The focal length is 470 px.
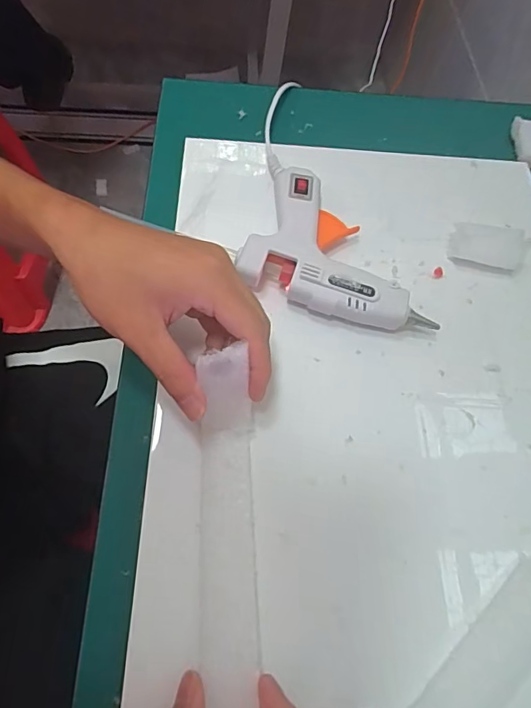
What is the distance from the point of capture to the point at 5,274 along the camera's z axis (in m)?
0.96

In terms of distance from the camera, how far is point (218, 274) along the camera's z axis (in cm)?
24.0

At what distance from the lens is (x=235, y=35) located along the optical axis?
57.87 inches

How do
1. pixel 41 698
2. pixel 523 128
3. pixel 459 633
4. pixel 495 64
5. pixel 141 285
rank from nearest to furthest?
pixel 141 285, pixel 459 633, pixel 41 698, pixel 523 128, pixel 495 64

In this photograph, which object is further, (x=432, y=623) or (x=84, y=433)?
(x=84, y=433)

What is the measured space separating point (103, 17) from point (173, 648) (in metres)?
1.86

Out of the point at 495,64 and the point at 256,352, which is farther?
the point at 495,64

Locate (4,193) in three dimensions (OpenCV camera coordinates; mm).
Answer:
(-154, -95, 262)

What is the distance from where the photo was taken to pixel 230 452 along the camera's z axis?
0.29 m

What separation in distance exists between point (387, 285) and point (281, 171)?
0.12 meters

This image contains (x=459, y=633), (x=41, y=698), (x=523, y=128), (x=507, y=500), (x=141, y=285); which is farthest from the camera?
(x=523, y=128)

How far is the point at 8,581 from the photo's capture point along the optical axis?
403 mm

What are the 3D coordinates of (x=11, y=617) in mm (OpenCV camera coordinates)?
(-205, 209, 394)

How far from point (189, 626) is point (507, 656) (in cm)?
16.3

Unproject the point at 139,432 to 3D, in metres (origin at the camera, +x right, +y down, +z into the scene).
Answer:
(-0.079, 0.048, 0.299)

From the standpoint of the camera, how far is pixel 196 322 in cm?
29.8

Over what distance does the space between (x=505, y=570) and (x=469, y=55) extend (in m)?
1.18

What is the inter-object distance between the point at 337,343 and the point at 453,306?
9.3 cm

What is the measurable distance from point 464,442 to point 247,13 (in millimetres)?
1569

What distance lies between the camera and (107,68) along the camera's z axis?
1.61m

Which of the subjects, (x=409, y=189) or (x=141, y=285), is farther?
(x=409, y=189)

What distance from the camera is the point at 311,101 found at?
16.75 inches

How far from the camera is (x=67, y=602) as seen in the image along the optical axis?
404 millimetres
